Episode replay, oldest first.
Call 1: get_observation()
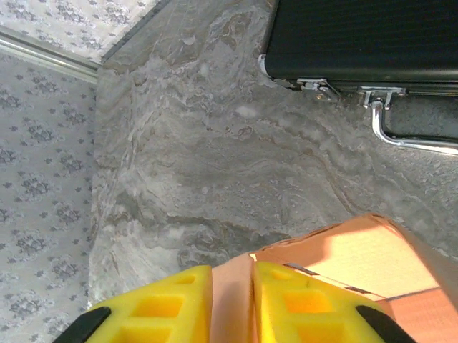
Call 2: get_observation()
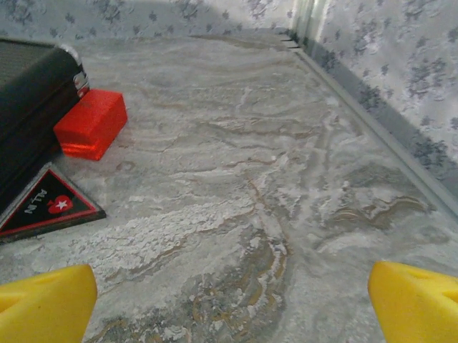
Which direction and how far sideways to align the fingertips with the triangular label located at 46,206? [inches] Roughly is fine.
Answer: About 5 in to the left, I think.
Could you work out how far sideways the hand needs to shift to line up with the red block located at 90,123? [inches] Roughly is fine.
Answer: About 4 in to the left, I think.
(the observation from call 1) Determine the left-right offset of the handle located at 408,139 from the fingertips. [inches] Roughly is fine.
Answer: Roughly 5 in to the right for the handle located at 408,139.
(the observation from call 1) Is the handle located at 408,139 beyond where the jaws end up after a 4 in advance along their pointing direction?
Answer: yes
